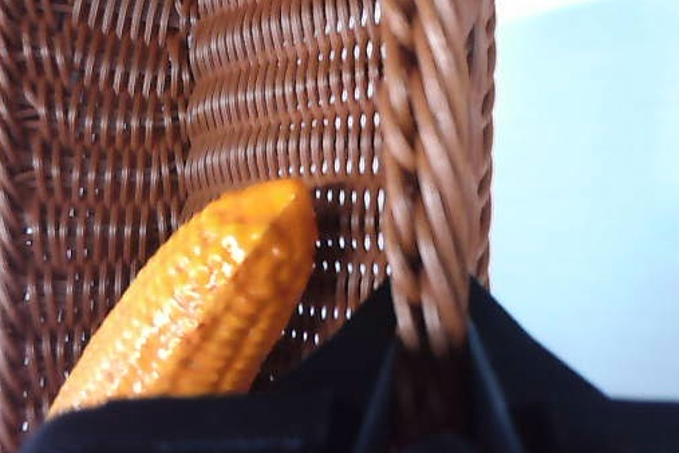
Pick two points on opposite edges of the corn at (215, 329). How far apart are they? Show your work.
True size ≈ 4.4 cm
Edges: (138, 273), (260, 362)
Size in pixels = √((260 − 138)² + (362 − 273)²) = 151 px
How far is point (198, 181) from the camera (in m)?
0.23
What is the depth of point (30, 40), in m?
0.21
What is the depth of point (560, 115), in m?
0.37
